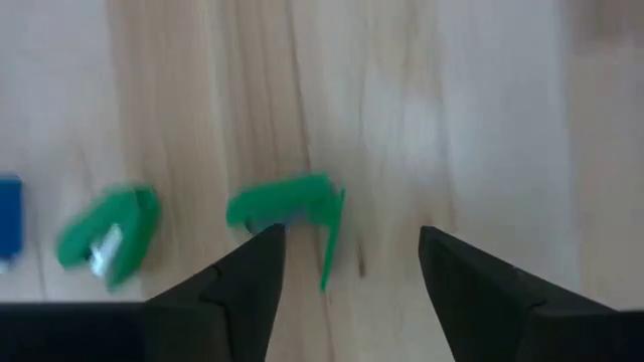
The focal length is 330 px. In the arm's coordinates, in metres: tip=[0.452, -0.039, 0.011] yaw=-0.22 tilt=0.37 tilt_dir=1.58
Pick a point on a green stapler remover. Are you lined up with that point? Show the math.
Green stapler remover: pixel (292, 205)
Where the gripper would land: (355, 230)
Gap right in the image ≈ -0.022 m
Gap up in the image ≈ 0.010 m
Image right, in the arm's axes = (cos(yaw), sin(yaw)) = (cos(-0.22), sin(-0.22)) = (0.976, -0.218)
Image up, in the arm's axes = (-sin(yaw), cos(yaw)) = (0.218, 0.976)
Move = gap right · image right + gap up · image up = -0.022 · (0.976, -0.218) + 0.010 · (0.218, 0.976) = (-0.019, 0.015) m
Goal = tip + move = (0.452, -0.039) + (-0.019, 0.015) = (0.433, -0.024) m
Distance to move = √((-0.019)² + 0.015²) = 0.024 m
Lined up (within 0.02 m)? 0.024 ≥ 0.02, so no
